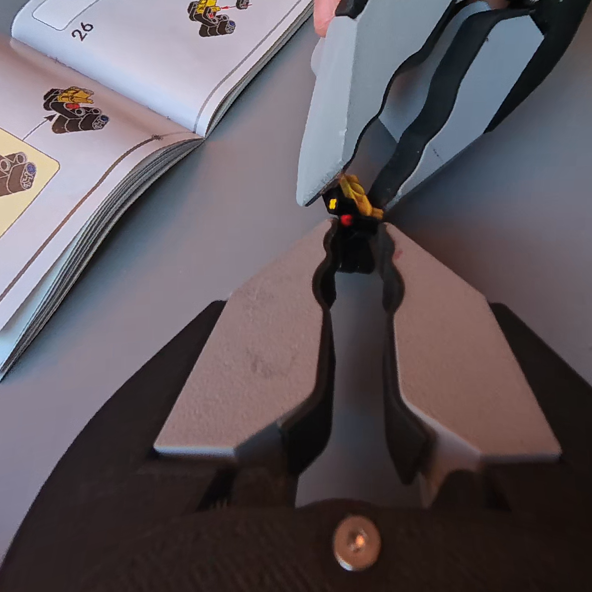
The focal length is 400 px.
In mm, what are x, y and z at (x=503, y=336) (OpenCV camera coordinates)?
(45, 8, 80)

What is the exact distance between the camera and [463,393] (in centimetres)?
7.1

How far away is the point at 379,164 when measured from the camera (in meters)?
0.178

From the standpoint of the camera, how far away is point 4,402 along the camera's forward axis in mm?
156

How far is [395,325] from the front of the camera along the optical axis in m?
0.087

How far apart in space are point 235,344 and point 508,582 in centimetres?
6.0

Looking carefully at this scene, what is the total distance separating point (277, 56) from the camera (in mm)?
196

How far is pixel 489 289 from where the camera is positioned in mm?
161

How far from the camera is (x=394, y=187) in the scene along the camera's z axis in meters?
0.149

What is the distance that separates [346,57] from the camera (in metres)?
0.118

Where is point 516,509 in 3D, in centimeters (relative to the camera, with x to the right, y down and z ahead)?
(3.2, 3.0, 5.5)

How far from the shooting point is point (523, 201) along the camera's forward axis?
171 mm

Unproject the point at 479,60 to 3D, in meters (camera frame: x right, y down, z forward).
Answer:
(0.067, -0.085, 0.129)
